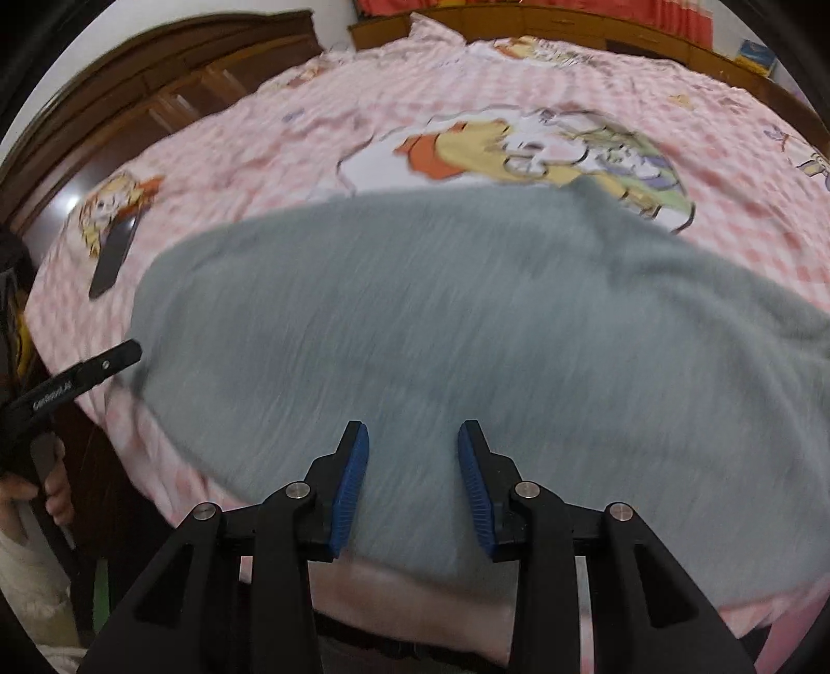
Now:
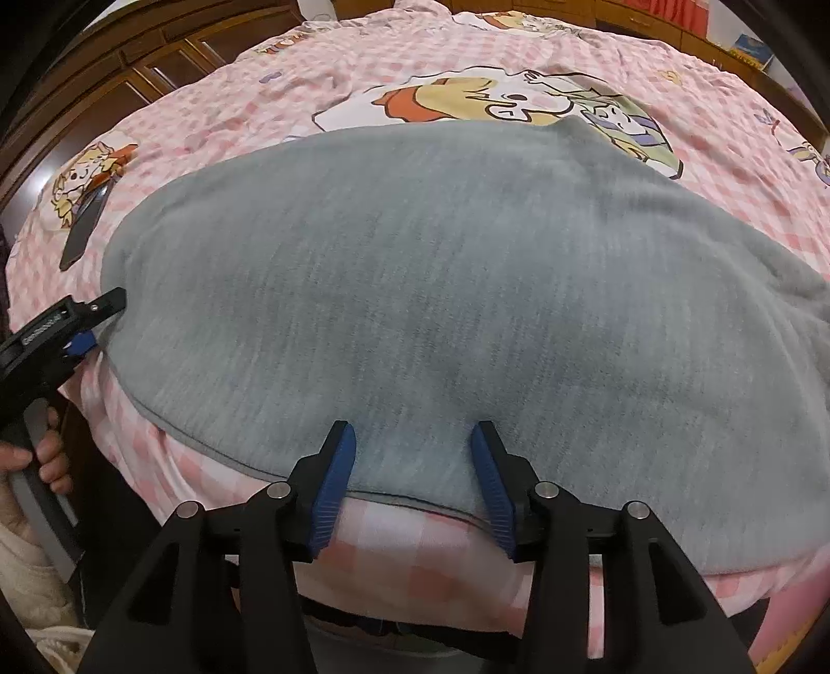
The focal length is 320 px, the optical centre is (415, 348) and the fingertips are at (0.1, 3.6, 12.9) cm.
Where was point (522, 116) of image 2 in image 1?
[540, 169]
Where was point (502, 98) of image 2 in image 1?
[520, 148]
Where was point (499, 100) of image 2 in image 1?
[517, 151]
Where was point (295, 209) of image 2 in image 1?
[329, 276]
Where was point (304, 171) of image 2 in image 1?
[334, 237]
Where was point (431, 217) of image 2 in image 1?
[456, 291]
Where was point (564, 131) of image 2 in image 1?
[579, 192]
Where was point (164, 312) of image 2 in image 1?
[202, 363]
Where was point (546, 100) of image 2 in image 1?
[562, 149]
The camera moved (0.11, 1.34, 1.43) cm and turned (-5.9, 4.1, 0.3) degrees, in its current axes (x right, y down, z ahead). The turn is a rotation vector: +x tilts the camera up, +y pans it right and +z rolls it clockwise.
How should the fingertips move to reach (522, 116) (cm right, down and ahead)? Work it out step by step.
Same point in image 1: (540, 169)
Lens distortion: too large to triangulate
Depth ≈ 17.2 cm
Right of the camera ≈ 7.5 cm
Down from the camera ≈ -16.3 cm
From the fingertips = (right, down, depth) - fingertips = (7.5, -16.3, 17.2) - (0.1, 3.6, 12.9) = (7.4, -19.9, 4.3) cm
Between the fingers? no
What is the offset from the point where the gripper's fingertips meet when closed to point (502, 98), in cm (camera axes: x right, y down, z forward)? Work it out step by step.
Same point in image 1: (520, 148)
Lens distortion: too large to triangulate
Depth ≈ 18.5 cm
Right of the camera ≈ 6.8 cm
Down from the camera ≈ -19.4 cm
From the fingertips = (right, down, depth) - fingertips = (6.8, -19.4, 18.5) - (0.1, 3.6, 12.9) = (6.7, -23.0, 5.6) cm
Between the fingers? no
